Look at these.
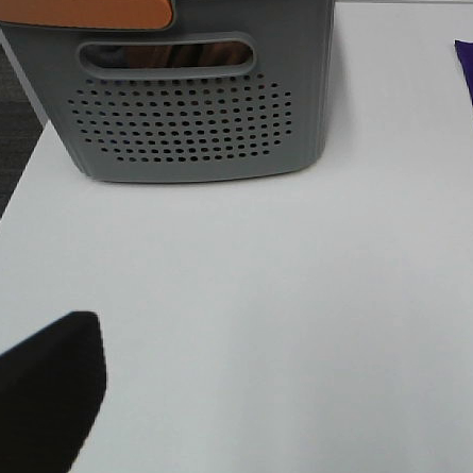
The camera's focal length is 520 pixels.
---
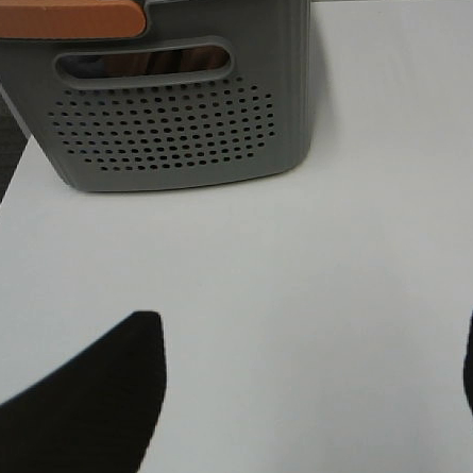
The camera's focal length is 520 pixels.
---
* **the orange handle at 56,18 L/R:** left
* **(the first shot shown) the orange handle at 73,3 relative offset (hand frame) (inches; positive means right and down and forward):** (-5.7, -3.0, +9.8)
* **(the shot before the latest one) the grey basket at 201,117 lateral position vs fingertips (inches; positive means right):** -3.3
